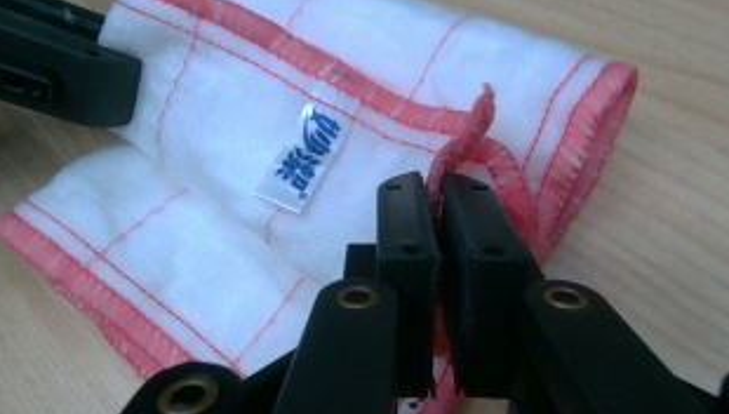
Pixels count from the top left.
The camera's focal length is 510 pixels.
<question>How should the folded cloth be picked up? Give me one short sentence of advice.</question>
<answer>Pinch it firmly by its edge or loop and lift slowly so it doesn't slip.</answer>
<question>In terms of depth, which comes first from the camera: pixel (168, 156) or the small blue-printed label @ (309, 156)?</question>
<answer>The small blue-printed label @ (309, 156)</answer>
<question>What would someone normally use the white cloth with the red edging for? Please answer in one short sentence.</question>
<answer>It would normally be used for wiping and cleaning surfaces or dishes.</answer>
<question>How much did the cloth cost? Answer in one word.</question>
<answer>Unknown</answer>
